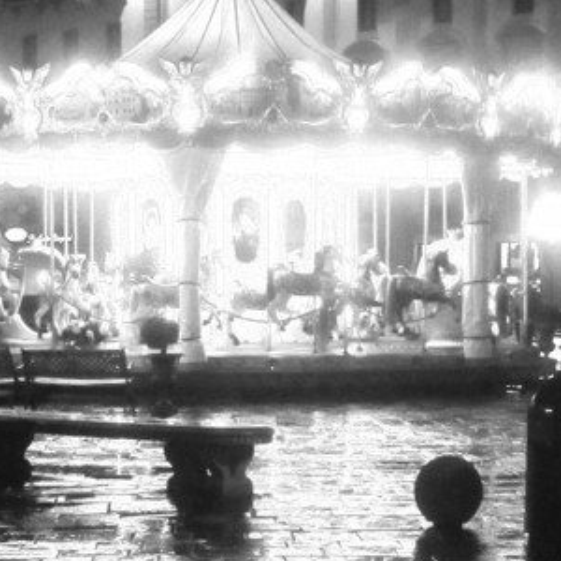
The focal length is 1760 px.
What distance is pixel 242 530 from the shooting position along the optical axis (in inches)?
435

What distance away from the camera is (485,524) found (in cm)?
1132

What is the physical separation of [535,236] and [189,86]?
87.9 feet

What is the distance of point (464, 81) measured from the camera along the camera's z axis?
23.2 m

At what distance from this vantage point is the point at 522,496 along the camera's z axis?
1255cm

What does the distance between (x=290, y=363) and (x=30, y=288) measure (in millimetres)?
4009

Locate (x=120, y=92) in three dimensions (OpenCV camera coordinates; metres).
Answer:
(-2.03, -2.38, 22.23)

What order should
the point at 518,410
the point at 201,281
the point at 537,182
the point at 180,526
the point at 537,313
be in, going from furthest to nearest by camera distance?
the point at 537,182 → the point at 537,313 → the point at 201,281 → the point at 518,410 → the point at 180,526

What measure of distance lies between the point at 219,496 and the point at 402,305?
12136 millimetres

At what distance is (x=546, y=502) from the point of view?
34.5 ft

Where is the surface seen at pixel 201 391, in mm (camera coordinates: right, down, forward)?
(-963, 1344, 21421)

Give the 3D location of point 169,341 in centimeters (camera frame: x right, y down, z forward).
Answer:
(-138, 75, 2193)

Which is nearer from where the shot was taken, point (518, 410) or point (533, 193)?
point (518, 410)

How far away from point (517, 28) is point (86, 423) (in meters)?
37.4

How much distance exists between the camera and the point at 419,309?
90.7 feet

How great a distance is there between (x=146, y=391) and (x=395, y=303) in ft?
13.8

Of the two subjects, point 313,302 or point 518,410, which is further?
point 313,302

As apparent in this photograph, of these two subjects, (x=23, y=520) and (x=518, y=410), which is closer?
(x=23, y=520)

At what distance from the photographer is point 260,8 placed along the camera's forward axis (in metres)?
24.6

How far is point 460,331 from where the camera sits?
2477 cm

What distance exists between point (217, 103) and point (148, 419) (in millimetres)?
9596

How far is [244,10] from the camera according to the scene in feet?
80.0

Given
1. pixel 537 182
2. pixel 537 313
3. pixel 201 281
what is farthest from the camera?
pixel 537 182
